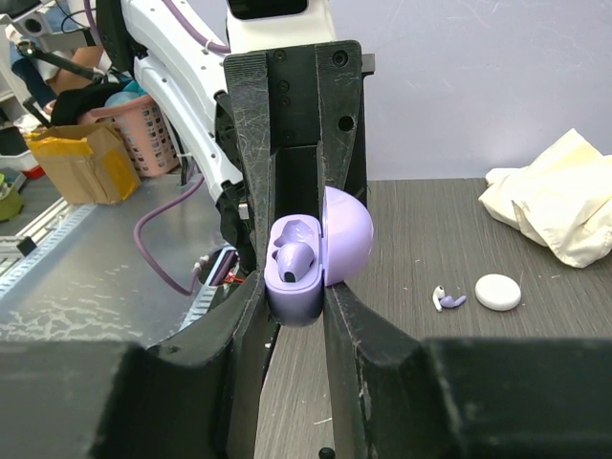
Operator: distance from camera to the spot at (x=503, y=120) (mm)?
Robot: roughly 650 mm
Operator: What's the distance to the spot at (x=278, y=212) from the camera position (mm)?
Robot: roughly 175 mm
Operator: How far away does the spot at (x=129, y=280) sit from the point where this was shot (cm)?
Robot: roughly 57.7 cm
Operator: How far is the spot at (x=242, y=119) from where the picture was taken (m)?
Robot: roughly 0.184 m
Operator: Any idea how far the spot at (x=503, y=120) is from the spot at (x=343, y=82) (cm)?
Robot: roughly 58.9 cm
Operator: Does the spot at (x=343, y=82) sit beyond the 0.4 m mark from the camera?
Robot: no
